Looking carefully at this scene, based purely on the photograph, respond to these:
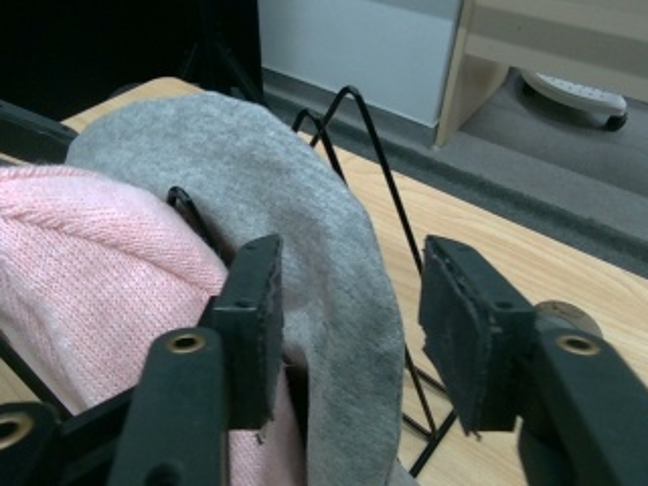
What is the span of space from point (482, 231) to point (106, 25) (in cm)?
138.2

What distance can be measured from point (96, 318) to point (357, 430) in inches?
2.79

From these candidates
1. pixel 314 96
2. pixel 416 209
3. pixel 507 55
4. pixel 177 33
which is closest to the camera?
pixel 416 209

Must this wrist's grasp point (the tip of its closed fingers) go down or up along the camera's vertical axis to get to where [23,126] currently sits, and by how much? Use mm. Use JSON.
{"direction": "up", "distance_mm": 68}

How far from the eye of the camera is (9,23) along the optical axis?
1.10 meters

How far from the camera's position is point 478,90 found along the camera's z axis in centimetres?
154.8

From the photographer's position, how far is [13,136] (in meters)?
0.23

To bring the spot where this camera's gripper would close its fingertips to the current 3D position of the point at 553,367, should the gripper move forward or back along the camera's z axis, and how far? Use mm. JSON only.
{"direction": "back", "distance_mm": 49}

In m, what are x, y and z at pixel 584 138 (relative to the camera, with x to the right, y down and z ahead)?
(0.889, -0.357, 1.513)

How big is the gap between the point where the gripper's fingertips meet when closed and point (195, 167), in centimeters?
6.0

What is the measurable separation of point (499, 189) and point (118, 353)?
136.3cm

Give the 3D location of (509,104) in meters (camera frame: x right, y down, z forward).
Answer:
(0.702, -0.526, 1.676)

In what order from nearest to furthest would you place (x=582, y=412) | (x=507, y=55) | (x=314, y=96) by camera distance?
(x=582, y=412) → (x=507, y=55) → (x=314, y=96)

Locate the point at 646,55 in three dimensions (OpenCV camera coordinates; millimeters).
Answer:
(742, -431, 1018)

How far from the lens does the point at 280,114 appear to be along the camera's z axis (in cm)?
165.3

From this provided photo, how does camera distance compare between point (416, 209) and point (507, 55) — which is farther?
point (507, 55)

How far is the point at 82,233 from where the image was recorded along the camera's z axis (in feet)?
0.37

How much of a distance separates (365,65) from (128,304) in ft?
4.89

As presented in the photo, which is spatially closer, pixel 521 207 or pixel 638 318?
pixel 638 318

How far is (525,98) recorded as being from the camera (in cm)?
170.2

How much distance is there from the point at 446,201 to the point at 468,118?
133.8cm

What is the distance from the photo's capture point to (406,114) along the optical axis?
1.48 m

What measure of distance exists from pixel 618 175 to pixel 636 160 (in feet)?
0.37

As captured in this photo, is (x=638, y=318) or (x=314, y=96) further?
(x=314, y=96)

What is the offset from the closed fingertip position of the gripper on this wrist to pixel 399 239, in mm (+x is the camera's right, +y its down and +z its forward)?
(57, -9, 260)

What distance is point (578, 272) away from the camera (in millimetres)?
348

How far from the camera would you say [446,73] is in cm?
131.5
